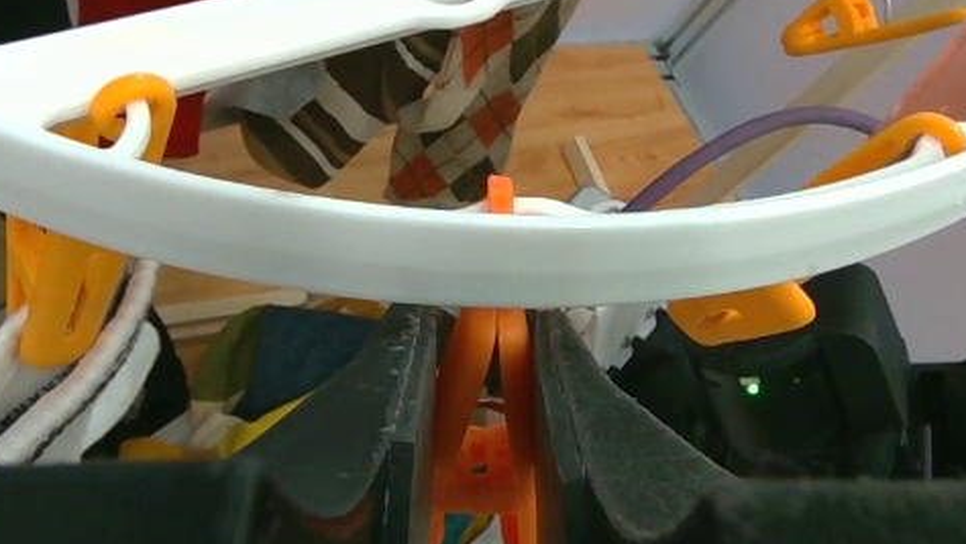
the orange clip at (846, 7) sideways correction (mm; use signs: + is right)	95
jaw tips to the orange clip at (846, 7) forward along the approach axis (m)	0.12
